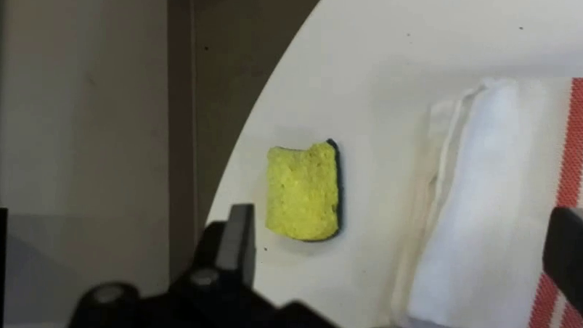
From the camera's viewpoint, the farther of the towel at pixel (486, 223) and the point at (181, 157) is the point at (181, 157).
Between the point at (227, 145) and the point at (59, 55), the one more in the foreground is the point at (59, 55).
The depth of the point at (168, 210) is 1.55 m.
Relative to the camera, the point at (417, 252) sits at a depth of 0.34 m.
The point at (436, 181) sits 0.34 m from the camera.
